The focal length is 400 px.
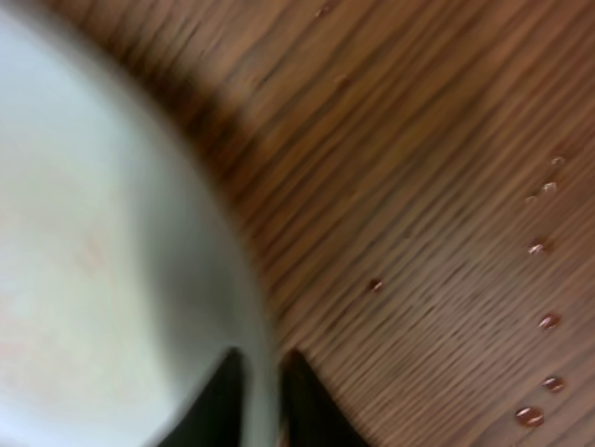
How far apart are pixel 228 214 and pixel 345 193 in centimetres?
4.0

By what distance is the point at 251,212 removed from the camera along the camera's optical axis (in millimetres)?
137

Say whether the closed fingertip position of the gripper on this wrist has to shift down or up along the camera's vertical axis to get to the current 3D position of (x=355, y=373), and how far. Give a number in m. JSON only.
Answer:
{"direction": "down", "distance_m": 0.022}

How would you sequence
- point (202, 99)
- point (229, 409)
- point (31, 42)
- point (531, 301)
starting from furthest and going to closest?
point (531, 301) → point (202, 99) → point (31, 42) → point (229, 409)

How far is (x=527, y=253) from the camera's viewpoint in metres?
0.143

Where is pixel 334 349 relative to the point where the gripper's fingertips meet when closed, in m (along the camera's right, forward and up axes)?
(0.022, 0.058, -0.013)

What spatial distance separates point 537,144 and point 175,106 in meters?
0.115

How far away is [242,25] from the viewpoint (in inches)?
4.74

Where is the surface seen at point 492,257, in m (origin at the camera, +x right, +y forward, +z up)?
(0.066, 0.143, -0.012)

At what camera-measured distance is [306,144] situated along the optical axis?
5.15 inches

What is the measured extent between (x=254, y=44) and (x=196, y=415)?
104 mm

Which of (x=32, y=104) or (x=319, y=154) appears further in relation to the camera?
(x=319, y=154)

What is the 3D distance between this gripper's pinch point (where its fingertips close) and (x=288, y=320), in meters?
0.054

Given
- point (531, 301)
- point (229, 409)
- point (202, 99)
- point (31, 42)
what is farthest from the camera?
point (531, 301)

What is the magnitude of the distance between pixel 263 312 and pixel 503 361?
0.091m

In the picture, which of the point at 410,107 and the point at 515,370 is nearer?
the point at 410,107

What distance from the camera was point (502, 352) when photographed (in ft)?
0.506

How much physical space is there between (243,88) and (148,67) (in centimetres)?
3.1

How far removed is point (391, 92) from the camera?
0.127 meters

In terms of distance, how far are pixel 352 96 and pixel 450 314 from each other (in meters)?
0.085

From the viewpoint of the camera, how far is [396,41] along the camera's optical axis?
12.3 cm

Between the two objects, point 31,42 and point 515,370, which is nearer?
point 31,42

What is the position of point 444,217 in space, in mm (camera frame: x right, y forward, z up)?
(49, 139, 2)

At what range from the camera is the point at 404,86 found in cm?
12.7

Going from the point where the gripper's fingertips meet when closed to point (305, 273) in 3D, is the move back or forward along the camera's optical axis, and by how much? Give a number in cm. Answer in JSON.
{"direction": "forward", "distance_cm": 4.9}

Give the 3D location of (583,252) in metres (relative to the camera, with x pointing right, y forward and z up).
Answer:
(0.096, 0.144, -0.010)

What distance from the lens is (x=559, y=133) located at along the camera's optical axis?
13.2 centimetres
